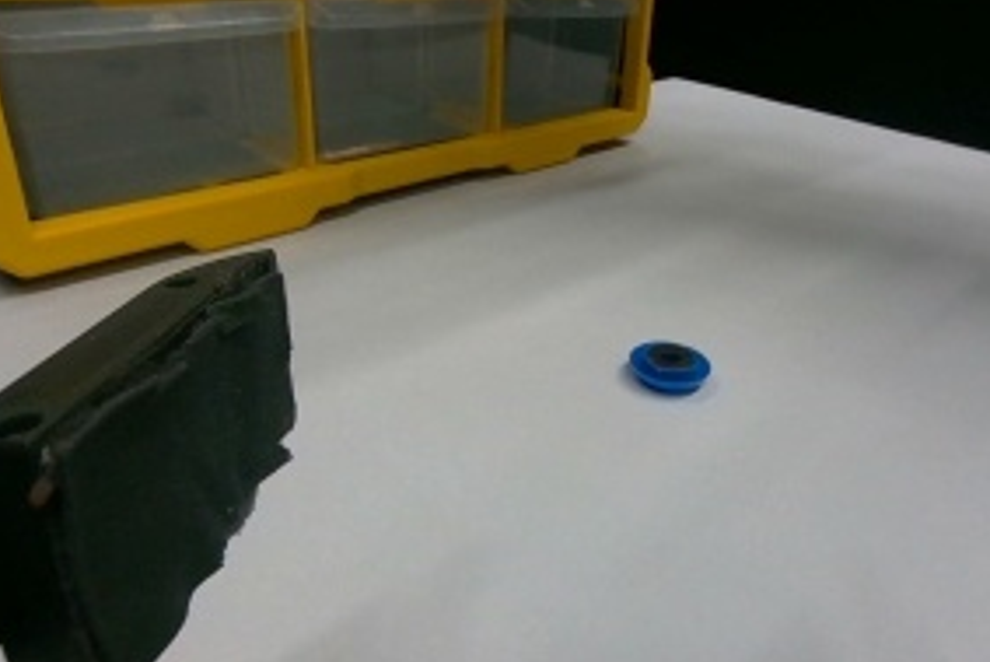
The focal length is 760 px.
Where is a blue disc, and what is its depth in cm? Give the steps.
Position in the image: (669, 366)
Edges: (631, 367), (708, 367)
Size in pixels = 708 - 631 = 77 px
Actual size ~ 2.8 cm
Depth = focal length * actual size / size in pixels = 760 * 2.8 / 77 = 27.6 cm
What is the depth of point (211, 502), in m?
0.075
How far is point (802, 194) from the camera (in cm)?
47.9
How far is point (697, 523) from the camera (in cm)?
21.1
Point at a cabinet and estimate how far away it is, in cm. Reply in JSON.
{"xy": [288, 194], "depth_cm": 35.4}
